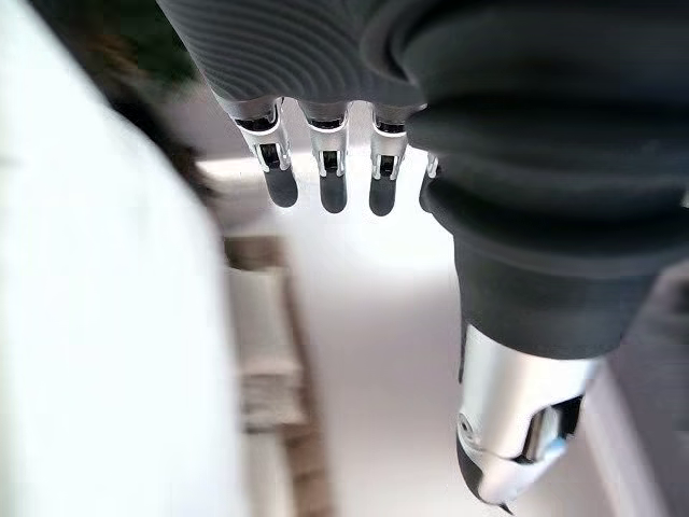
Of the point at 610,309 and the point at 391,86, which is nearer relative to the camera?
the point at 610,309

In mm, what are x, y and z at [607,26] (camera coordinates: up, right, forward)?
(29, 30, 39)

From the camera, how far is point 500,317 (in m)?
0.07

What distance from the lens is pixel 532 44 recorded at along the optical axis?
0.04m

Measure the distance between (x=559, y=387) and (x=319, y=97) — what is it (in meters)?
0.09

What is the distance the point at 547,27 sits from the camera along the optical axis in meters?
0.04

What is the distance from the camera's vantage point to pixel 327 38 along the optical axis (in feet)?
0.21

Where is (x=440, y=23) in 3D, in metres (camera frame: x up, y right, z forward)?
(0.037, 0.013, 0.049)

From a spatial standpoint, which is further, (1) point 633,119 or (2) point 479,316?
(2) point 479,316

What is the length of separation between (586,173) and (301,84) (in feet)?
0.22

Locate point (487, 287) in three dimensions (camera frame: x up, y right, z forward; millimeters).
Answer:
(-2, 26, 64)

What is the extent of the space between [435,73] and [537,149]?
0.076 ft

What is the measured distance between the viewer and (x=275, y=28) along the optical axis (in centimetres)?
6.7

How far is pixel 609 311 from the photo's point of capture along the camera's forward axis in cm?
5.6

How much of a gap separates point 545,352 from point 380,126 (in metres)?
0.11

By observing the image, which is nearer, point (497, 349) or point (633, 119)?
point (633, 119)

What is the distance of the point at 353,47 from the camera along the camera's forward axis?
0.07 meters

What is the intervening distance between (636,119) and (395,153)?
118 mm

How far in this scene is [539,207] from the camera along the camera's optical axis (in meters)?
0.05

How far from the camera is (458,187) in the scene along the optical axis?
0.06 metres
